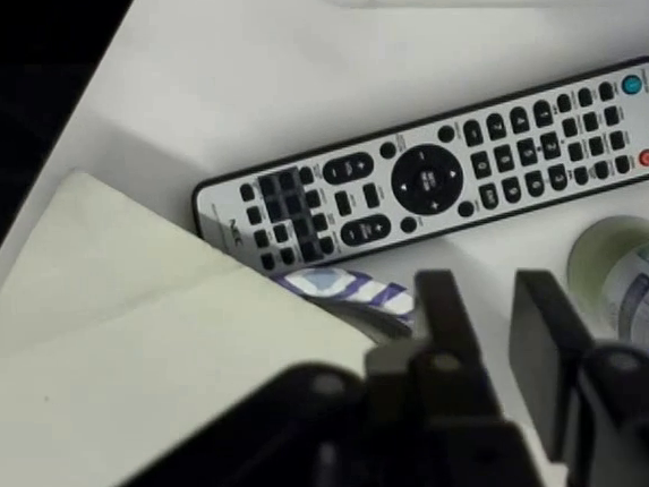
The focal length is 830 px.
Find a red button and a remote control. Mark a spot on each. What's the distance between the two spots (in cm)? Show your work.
Red button: at (648, 157), depth ≈ 36.0 cm
Remote control: at (429, 171), depth ≈ 36.2 cm
Offset in the image plane ≈ 9.5 cm
Depth offset = 36.2 − 36.0 = 0.2 cm
Straight-line distance = √(offset in the image plane² + depth offset²) = √(9.5² + 0.2²) = 9.5 cm
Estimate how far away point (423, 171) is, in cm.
36.2
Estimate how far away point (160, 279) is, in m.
0.351
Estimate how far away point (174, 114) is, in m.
0.369
